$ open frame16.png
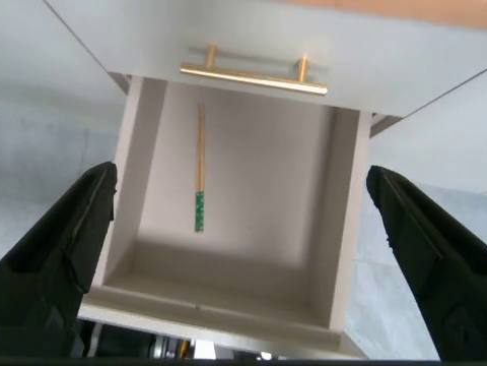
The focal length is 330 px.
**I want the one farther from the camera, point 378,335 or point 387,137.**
point 378,335

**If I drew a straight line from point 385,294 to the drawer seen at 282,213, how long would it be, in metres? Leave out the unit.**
0.533

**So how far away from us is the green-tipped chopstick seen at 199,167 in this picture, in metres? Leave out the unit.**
0.602

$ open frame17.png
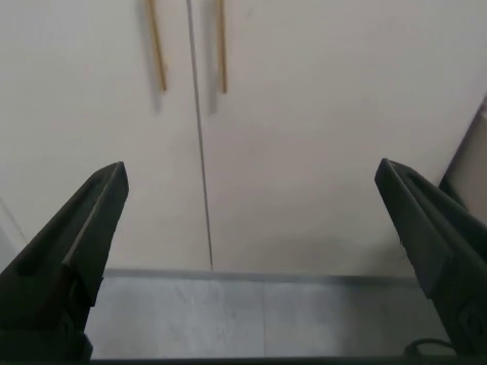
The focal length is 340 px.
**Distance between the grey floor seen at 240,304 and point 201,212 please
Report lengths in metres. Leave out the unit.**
0.306

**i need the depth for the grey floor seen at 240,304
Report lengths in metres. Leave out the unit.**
0.794

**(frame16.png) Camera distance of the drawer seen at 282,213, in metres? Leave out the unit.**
0.599

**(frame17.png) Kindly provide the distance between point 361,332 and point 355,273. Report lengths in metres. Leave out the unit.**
0.147

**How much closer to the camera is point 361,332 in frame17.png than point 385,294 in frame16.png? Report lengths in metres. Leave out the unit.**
0.179

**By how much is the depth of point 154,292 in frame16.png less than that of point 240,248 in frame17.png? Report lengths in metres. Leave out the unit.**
0.214

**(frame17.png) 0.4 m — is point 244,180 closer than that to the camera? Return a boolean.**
false

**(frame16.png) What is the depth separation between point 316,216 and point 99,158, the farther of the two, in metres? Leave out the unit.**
0.365

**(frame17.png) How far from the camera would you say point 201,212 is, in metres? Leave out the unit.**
0.613

